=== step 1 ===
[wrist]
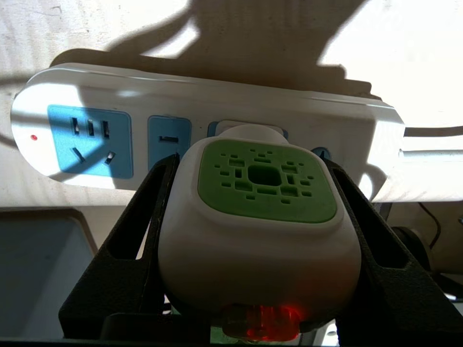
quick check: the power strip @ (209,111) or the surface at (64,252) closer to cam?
power strip @ (209,111)
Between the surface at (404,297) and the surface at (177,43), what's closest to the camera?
surface at (404,297)
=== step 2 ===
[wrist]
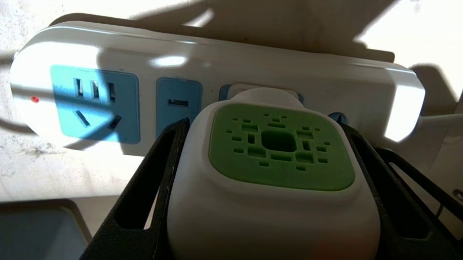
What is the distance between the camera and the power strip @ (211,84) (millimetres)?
129
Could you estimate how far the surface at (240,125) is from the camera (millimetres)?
91
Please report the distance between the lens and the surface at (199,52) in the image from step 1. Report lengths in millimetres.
154
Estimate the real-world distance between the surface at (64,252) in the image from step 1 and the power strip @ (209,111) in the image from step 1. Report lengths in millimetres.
1258
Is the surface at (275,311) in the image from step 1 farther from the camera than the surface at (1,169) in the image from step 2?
No.
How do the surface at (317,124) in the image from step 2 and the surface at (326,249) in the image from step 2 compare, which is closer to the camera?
surface at (326,249) in the image from step 2
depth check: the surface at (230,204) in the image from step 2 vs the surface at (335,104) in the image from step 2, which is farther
surface at (335,104) in the image from step 2
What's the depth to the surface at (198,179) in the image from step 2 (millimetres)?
77
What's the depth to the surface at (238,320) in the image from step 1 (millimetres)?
72
